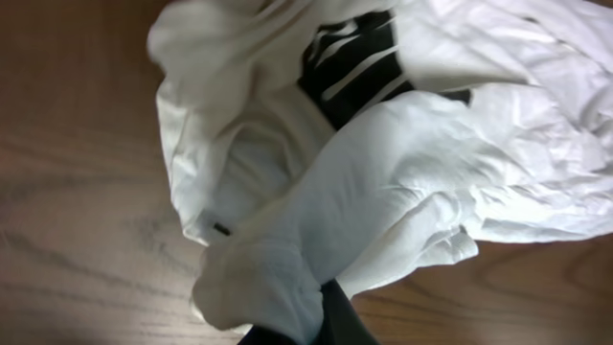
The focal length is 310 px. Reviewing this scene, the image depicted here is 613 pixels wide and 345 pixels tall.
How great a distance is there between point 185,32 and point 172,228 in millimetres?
131

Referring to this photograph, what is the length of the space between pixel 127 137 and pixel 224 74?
7.5 cm

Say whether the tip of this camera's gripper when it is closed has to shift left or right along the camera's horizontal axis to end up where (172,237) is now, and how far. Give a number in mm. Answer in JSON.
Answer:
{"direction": "left", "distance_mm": 93}

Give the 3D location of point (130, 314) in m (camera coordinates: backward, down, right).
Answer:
(-0.209, 0.096, -0.121)

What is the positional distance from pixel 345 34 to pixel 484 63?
0.137 m

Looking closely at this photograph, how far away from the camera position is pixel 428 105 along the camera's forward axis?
8.73 inches

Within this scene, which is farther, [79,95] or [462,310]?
[462,310]

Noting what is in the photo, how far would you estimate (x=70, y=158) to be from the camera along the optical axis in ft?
0.624

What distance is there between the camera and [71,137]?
0.189 m

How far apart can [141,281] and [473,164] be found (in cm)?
26.2

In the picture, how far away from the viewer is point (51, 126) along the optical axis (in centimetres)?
18.6

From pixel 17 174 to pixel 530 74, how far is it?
1.334ft

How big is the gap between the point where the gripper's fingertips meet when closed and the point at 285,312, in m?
0.030

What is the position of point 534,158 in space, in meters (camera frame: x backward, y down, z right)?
(-0.278, -0.013, 0.204)

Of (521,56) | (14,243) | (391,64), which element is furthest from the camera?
(521,56)

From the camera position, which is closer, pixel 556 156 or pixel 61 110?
pixel 61 110

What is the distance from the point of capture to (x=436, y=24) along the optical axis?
260mm

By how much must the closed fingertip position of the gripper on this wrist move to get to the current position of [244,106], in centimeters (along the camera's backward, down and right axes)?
(-11.8, -7.9, -4.3)

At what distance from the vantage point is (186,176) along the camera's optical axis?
204 millimetres

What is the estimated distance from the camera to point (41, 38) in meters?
0.181

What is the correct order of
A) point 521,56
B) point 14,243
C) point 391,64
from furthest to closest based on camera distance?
point 521,56, point 391,64, point 14,243

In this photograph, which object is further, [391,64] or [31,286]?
[391,64]

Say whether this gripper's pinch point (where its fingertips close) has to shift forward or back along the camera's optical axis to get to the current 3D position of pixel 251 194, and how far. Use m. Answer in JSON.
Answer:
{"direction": "forward", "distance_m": 0.121}

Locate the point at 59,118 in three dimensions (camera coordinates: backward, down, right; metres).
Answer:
(-0.187, -0.033, -0.151)

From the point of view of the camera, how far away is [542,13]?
29.3 cm

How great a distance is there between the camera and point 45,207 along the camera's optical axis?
188 millimetres

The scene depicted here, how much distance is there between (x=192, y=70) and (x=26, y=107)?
0.097 m
